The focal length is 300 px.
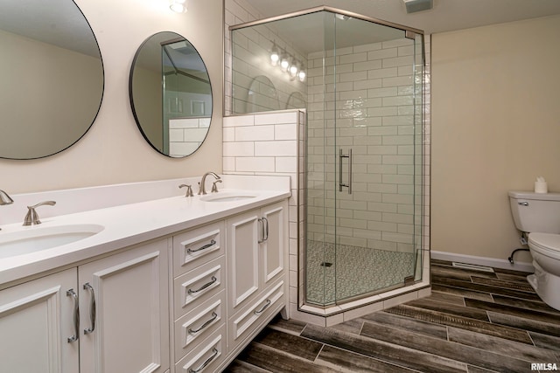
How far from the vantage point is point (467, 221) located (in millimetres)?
3074

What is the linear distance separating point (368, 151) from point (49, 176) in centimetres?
242

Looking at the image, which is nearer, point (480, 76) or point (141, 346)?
point (141, 346)

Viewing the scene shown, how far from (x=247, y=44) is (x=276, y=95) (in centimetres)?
44

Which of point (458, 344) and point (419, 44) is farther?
point (419, 44)

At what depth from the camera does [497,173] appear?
2.91 m

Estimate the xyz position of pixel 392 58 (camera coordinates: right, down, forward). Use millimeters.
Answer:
(1009, -1155, 2719)

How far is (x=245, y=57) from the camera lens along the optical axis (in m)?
2.40

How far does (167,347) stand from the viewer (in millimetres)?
1102

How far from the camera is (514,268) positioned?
2891mm

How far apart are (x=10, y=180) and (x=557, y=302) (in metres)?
3.25

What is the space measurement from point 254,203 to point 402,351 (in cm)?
116

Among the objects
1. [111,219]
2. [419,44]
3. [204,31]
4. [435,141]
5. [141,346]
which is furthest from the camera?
[435,141]

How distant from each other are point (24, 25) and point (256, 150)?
133 cm

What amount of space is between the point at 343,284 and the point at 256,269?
901 millimetres

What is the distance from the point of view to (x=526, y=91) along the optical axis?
2.78 m

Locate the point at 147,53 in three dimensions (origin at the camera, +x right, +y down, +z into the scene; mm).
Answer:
(-736, -738, 1681)

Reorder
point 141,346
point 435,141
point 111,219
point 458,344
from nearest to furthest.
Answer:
point 141,346 < point 111,219 < point 458,344 < point 435,141

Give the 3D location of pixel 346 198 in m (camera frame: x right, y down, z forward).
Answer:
(0.60, 0.11, 2.71)

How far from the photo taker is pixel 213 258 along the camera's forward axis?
1341 mm

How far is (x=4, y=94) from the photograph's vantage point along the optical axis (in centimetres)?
112

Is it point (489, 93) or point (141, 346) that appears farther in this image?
point (489, 93)

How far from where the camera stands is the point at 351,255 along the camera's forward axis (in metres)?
2.88
